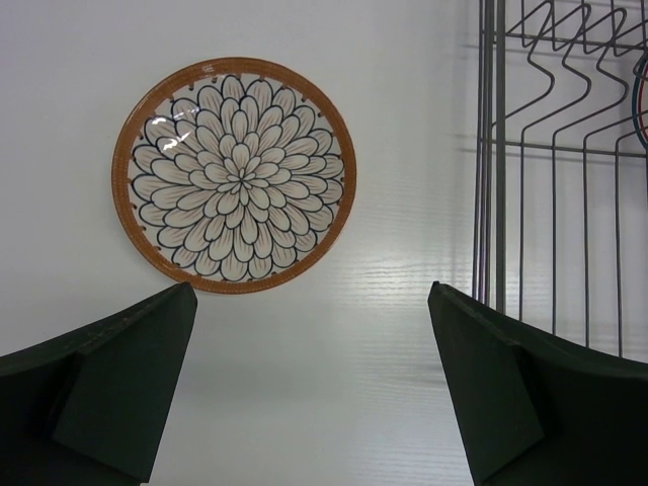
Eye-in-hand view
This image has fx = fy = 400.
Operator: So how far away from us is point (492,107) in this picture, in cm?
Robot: I'd say 38.1 cm.
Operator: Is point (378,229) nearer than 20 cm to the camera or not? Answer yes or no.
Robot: No.
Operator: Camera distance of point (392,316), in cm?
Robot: The camera is 35.5 cm from point (392,316).
